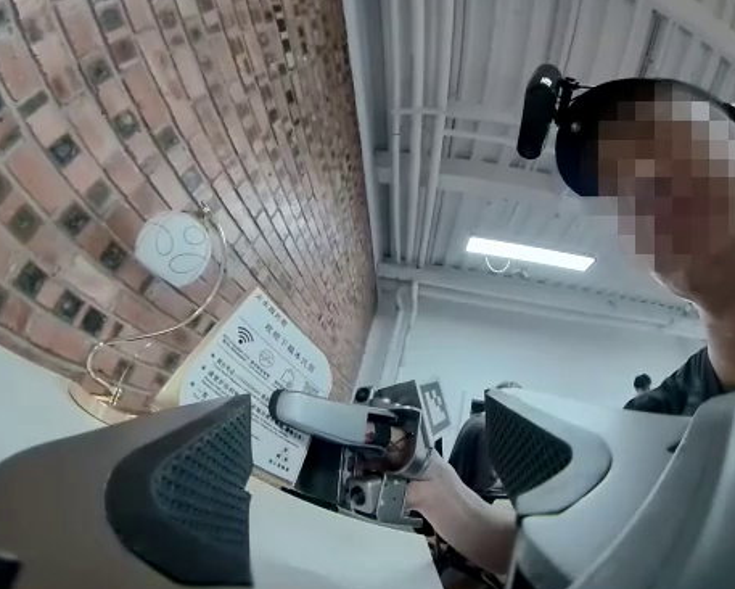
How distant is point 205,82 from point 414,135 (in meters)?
1.369

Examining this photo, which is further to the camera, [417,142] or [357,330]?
[357,330]

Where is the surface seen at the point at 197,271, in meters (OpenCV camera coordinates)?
(-0.299, -0.036, 0.377)

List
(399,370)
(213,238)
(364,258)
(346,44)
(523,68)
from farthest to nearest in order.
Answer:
(399,370)
(364,258)
(523,68)
(346,44)
(213,238)

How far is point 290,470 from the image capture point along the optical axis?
0.168m

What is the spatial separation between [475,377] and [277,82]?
316.3 cm

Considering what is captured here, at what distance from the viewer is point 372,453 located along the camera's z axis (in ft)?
0.689

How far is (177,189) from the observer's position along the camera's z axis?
424mm

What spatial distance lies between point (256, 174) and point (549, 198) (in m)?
2.191

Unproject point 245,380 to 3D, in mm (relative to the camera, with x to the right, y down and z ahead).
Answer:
(-87, 63, 162)

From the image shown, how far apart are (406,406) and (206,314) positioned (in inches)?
23.86

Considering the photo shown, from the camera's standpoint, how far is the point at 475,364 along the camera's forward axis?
2814mm

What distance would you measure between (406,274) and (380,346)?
41.05 inches

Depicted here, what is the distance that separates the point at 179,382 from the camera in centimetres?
12.7

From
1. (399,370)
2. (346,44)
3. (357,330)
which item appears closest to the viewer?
(346,44)

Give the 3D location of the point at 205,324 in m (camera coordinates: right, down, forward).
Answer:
(-0.442, 0.088, 0.599)

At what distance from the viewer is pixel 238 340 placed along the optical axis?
0.165 m

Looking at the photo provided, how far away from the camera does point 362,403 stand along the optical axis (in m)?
0.263

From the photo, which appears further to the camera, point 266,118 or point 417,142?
point 417,142

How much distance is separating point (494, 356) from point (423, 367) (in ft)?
3.001

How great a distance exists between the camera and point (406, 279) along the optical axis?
110.15 inches

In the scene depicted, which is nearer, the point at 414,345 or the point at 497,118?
the point at 497,118

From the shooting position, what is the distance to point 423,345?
2.985 metres
